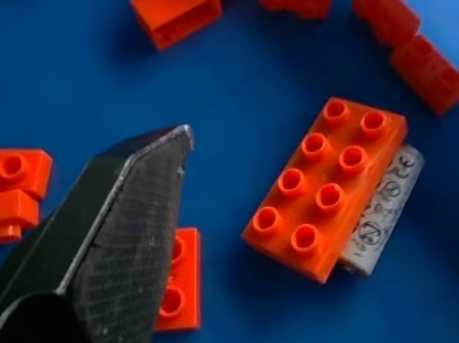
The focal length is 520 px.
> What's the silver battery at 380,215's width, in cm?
1.0 cm
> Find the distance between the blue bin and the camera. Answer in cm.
19.7 cm
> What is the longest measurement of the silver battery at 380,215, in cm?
4.7 cm
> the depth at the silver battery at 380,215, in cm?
16.5 cm
